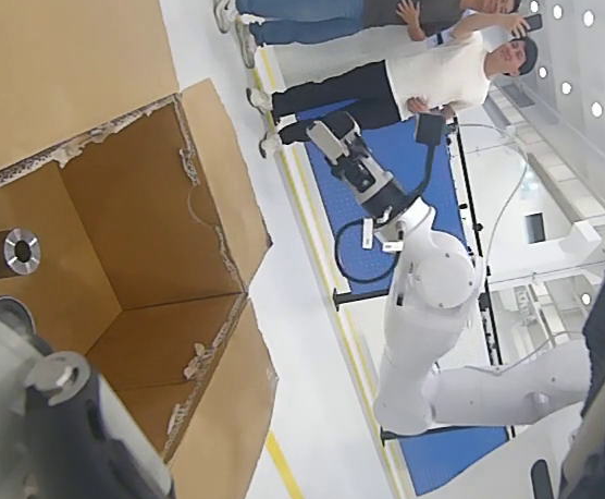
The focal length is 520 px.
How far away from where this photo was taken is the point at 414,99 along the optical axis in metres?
2.870

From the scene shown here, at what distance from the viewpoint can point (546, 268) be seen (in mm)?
5986

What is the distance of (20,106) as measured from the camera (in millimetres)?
298

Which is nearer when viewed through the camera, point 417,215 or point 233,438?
point 233,438

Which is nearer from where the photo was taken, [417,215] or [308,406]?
[417,215]

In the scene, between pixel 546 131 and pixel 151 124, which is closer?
pixel 151 124

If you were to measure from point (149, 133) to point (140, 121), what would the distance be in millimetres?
14

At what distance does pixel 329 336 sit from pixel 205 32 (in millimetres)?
2111

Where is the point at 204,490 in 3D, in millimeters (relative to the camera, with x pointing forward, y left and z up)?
(428, 77, -190)

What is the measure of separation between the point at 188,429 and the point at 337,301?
3478 millimetres

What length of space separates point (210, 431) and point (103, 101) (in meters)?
0.277

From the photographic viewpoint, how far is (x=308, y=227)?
3641 millimetres

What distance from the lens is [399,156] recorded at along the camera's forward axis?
10.314 ft

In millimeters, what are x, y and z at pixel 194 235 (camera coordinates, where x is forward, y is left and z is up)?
(578, 115, 15)

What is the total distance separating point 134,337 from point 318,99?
8.914ft

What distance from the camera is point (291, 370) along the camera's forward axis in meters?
2.915

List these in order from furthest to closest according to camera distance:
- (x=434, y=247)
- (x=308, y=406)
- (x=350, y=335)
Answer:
1. (x=350, y=335)
2. (x=308, y=406)
3. (x=434, y=247)

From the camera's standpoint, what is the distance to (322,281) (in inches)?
148.39

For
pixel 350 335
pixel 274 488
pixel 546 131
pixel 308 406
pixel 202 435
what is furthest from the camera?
pixel 546 131

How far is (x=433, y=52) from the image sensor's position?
277.7cm

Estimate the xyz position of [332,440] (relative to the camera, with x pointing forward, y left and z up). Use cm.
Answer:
(329.0, -18.8, -118.6)

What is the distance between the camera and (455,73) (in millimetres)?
2768

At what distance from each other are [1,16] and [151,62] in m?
0.176
